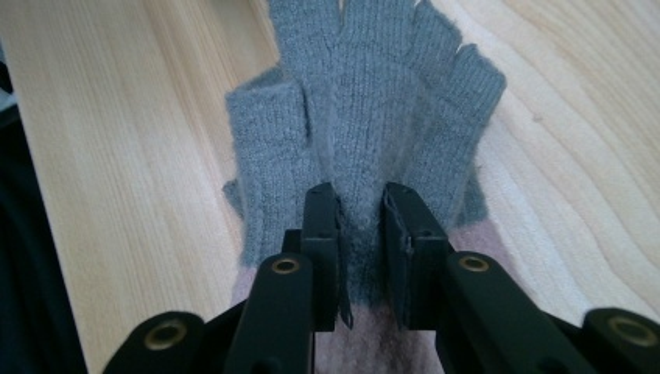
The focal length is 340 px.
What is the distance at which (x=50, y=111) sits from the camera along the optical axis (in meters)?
0.174

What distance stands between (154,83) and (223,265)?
100 mm

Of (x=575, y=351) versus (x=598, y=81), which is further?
(x=598, y=81)

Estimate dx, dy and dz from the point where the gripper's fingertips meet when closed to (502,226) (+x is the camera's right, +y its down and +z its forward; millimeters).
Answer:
(66, 9, 33)

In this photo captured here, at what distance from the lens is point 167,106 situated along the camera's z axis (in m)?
0.169

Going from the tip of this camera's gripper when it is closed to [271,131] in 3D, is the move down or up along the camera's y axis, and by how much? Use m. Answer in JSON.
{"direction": "up", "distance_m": 0.024}

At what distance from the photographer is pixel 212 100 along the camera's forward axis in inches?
6.57

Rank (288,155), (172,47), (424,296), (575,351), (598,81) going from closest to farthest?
(575,351)
(424,296)
(288,155)
(598,81)
(172,47)

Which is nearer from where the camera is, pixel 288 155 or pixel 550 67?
pixel 288 155

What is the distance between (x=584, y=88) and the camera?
6.01 inches

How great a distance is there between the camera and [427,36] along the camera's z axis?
9.6cm

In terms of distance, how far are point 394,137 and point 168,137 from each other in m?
0.121

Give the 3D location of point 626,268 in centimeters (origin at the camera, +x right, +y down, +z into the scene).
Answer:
(12.3, 3.3, 13.9)

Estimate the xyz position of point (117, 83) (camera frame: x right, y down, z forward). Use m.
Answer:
(-0.109, -0.054, 0.174)

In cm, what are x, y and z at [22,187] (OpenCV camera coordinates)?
(-17.4, 0.0, 19.0)

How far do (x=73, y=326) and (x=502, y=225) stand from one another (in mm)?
207

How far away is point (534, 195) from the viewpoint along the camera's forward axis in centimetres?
14.7

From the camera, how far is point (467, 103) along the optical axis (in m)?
0.112

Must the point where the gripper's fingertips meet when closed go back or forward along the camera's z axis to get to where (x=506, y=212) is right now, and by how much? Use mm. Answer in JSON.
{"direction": "forward", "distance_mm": 34}

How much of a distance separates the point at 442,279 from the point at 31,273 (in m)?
0.209

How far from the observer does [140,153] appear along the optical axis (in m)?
0.166

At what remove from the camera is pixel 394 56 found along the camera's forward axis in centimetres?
9.2

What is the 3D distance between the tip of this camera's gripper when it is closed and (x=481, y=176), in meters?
0.071

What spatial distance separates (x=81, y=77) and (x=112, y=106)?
0.086 feet

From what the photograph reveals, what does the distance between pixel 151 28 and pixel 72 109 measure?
0.193 feet

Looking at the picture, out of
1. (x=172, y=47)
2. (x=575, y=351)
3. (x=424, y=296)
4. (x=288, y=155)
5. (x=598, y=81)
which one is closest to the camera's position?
(x=575, y=351)
